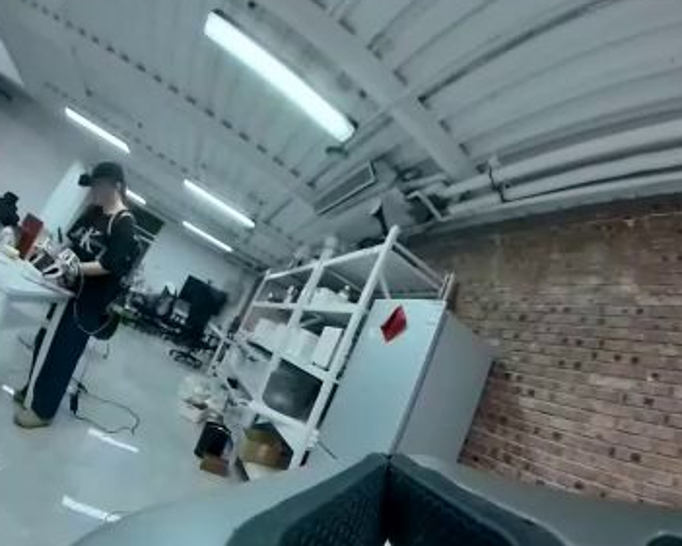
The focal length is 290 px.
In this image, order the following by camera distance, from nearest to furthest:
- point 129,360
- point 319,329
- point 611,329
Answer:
point 611,329, point 319,329, point 129,360

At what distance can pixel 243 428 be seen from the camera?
2.045 meters

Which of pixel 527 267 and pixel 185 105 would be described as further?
pixel 185 105

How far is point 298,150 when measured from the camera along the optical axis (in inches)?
125.09

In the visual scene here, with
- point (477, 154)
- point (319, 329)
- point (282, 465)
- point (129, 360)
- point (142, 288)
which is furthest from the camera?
point (142, 288)

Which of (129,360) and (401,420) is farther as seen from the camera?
(129,360)

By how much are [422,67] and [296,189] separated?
221.7cm

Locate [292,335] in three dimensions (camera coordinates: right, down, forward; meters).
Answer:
(-0.404, 0.502, 2.364)

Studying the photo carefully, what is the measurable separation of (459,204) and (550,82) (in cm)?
105.8

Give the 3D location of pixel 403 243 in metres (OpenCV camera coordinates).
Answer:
(0.644, -0.314, 3.030)

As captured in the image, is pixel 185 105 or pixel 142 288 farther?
pixel 142 288

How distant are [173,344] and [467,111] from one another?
17.865 ft

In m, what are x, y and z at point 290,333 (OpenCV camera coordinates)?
(-0.423, 0.490, 2.384)

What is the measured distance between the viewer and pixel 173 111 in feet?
9.930

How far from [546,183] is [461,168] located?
75.6 cm

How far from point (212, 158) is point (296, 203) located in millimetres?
1325

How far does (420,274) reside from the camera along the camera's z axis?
1.962m

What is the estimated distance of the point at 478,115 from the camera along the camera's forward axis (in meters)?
1.825

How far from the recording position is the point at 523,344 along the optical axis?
4.580 feet

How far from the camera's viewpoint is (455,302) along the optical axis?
2003 millimetres

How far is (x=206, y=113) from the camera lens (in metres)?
3.139

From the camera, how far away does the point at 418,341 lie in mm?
1214

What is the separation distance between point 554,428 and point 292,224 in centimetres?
435.4
